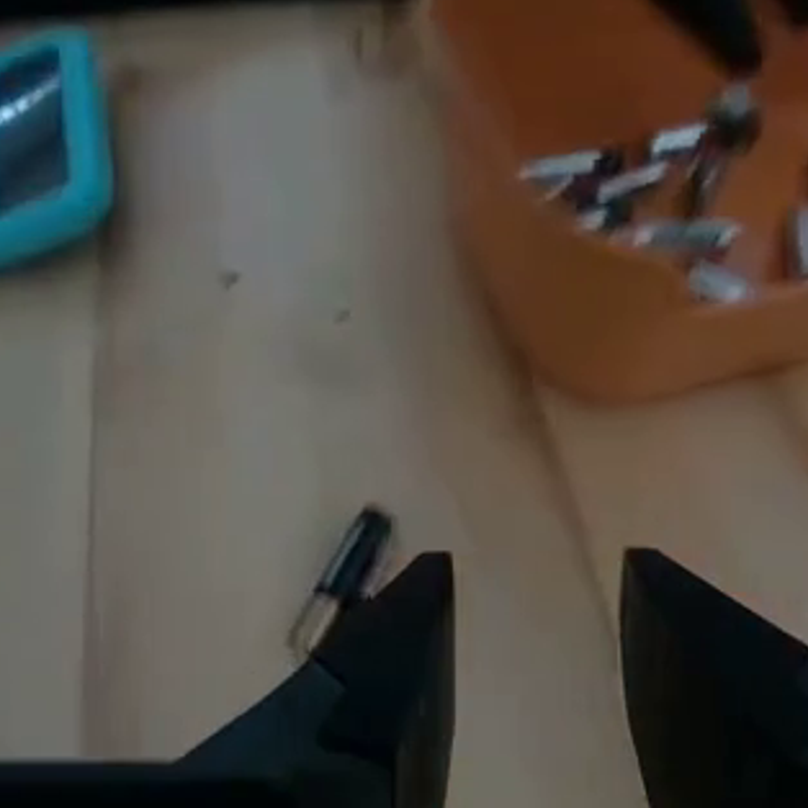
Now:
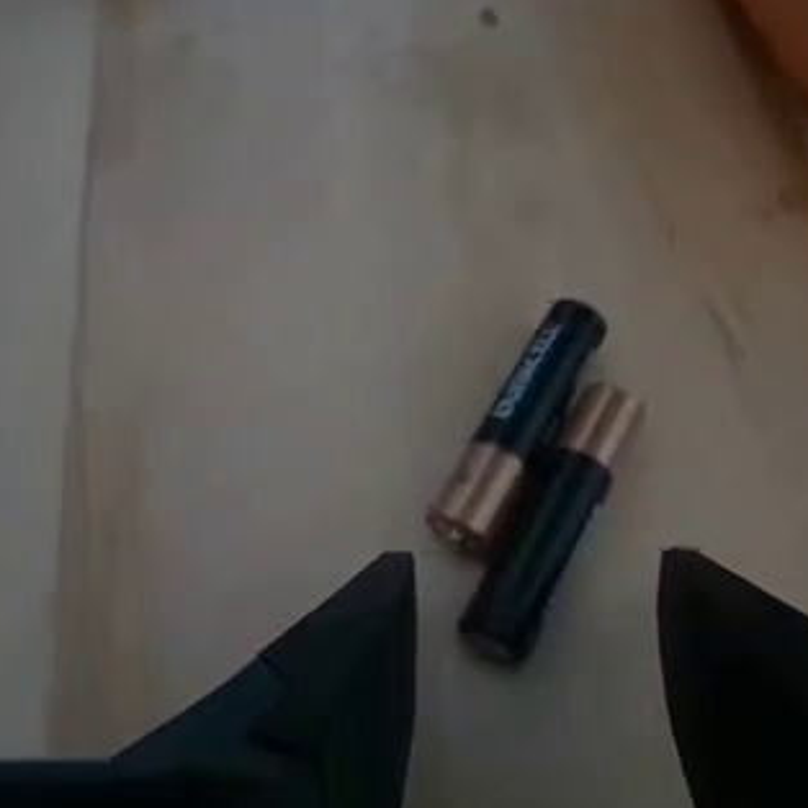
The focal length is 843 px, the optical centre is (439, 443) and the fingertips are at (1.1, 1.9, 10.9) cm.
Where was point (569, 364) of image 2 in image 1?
[368, 548]
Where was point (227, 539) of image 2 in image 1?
[175, 659]
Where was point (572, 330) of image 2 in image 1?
[369, 529]
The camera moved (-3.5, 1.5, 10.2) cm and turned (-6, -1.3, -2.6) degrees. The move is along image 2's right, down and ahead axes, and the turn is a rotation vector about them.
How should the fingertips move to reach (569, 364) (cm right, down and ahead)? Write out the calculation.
Match in image 1: (368, 548)
Lens distortion: small
Without the rotation = (368, 548) rotated by (6, 1.3, 2.6) degrees = (385, 456)
Shift in x = 385 − 569 = -184 px
Pixels from centre = 385 − 439 = -54 px
Depth = (focal length × move right − pixels from centre × move ahead) ÷ shift = (843 × (-3.5) − (-54) × 10.2) ÷ (-184) = (-2950.5 − (-550.8)) ÷ (-184) = -2399.7 ÷ (-184) = 13.0 cm
Right of the camera = (x − centre x) × depth ÷ focal length = (569 − 439) × 13.0 ÷ 843 = 2.0 cm
Down from the camera = (y − centre y) × depth ÷ focal length = (364 − 443) × 13.0 ÷ 843 = -1.2 cm
From the fingertips = (right, down, depth) − fingertips = (2.0, -1.2, 13.0) − (1.1, 1.9, 10.9) = (0.9, -3.1, 2.1) cm
Would the fingertips close on that exact spot? no
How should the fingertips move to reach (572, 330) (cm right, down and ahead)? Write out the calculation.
Match in image 1: (369, 529)
Lens distortion: small
Without the rotation = (369, 529) rotated by (6, 1.3, 2.6) degrees = (387, 438)
Shift in x = 387 − 572 = -185 px
Pixels from centre = 387 − 439 = -52 px
Depth = (focal length × move right − pixels from centre × move ahead) ÷ shift = (843 × (-3.5) − (-52) × 10.2) ÷ (-185) = (-2950.5 − (-530.4)) ÷ (-185) = -2420.1 ÷ (-185) = 13.1 cm
Right of the camera = (x − centre x) × depth ÷ focal length = (572 − 439) × 13.1 ÷ 843 = 2.1 cm
Down from the camera = (y − centre y) × depth ÷ focal length = (330 − 443) × 13.1 ÷ 843 = -1.8 cm
From the fingertips = (right, down, depth) − fingertips = (2.1, -1.8, 13.1) − (1.1, 1.9, 10.9) = (1.0, -3.7, 2.2) cm
Would the fingertips close on that exact spot? no
